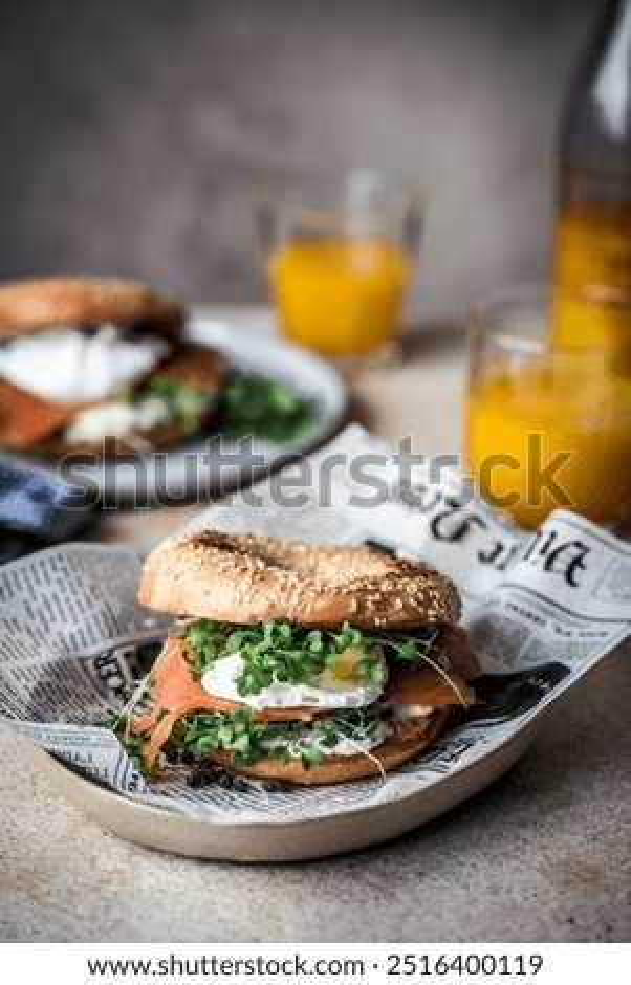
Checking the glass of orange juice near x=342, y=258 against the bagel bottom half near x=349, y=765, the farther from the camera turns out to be the glass of orange juice.
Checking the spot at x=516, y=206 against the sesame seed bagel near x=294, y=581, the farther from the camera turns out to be the spot at x=516, y=206.
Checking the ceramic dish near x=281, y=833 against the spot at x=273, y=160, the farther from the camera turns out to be the spot at x=273, y=160.
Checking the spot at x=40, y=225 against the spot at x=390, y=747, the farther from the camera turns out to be the spot at x=40, y=225.
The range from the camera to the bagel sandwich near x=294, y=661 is 72.8 cm.
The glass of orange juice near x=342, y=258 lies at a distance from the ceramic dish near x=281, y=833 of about 57.8 cm.
